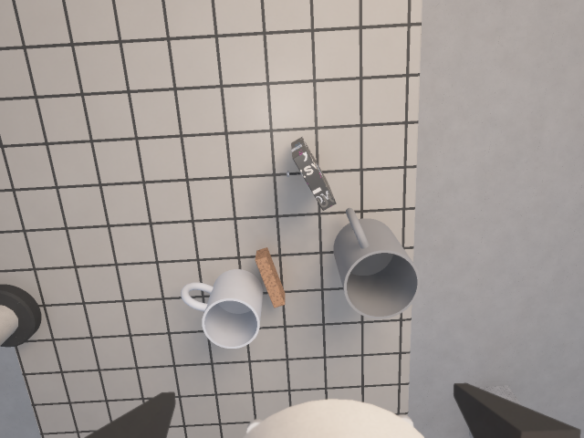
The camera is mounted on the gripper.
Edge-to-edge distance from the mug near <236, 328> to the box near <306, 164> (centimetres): 15.1 centimetres
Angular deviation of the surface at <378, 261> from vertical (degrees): 90 degrees
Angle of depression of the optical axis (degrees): 72 degrees
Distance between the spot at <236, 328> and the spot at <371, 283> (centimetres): 19.0 centimetres
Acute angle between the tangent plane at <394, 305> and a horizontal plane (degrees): 90 degrees
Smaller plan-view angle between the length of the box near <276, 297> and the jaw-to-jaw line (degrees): 72 degrees
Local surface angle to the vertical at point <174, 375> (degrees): 90 degrees
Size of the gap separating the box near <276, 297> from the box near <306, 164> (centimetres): 10.6 centimetres
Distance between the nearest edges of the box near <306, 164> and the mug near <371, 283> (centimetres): 3.0 centimetres
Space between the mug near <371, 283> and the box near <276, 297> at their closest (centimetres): 8.2 centimetres
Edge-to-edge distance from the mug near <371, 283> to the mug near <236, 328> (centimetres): 10.9 centimetres
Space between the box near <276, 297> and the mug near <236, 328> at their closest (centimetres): 1.1 centimetres
